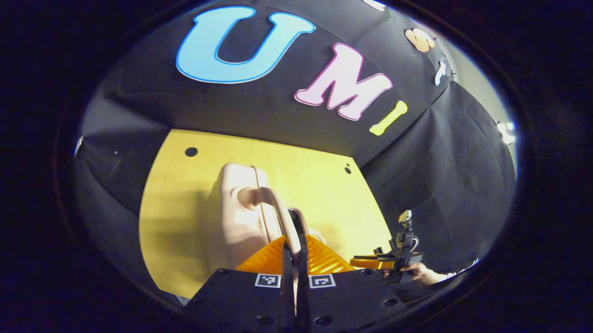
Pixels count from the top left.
Let me check the distance from pixel [404, 146] to pixel [266, 139]. In cm, please. Leave out the unit.
Answer:
99.0
Let me check the distance from pixel [288, 150] to pixel [416, 141]. In cm, please. Leave out the unit.
Answer:
91.6
Let me check the distance from pixel [324, 117] to pixel [285, 170]. In cm, please. Leave out the unit.
Answer:
30.9
